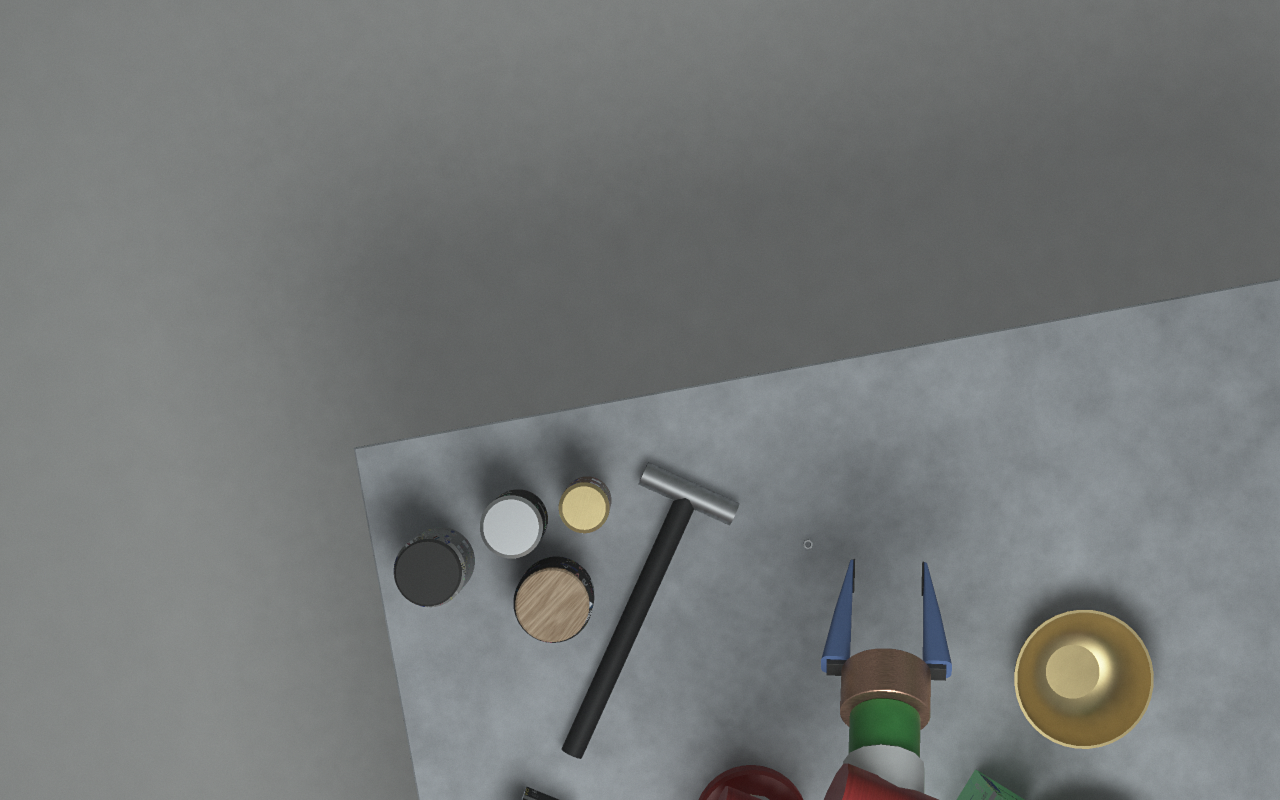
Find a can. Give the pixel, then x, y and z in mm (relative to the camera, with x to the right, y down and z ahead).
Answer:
[585, 504], at (-56, 108, 1996)

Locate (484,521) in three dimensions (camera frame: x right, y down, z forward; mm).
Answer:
(-162, 127, 2008)

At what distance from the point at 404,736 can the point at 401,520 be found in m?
1.009

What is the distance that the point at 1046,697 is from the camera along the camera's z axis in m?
2.126

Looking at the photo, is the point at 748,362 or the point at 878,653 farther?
the point at 748,362

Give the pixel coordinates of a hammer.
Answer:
(644, 591)

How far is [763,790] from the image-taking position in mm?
2098

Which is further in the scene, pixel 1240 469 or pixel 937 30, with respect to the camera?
pixel 937 30

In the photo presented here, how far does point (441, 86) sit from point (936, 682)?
1374 mm

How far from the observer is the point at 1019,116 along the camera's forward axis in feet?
9.977

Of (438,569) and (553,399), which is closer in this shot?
(438,569)

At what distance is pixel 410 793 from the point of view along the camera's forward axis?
3051mm

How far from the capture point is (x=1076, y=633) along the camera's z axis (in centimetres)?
212.3

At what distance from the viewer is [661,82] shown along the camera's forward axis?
304.1 centimetres

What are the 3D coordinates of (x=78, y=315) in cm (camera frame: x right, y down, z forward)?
(-88.7, -13.3, 304.4)

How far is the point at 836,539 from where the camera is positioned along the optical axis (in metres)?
2.131

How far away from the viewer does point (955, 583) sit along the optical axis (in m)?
2.131

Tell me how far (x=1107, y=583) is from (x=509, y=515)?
669 millimetres

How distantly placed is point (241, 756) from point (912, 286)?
4.250ft
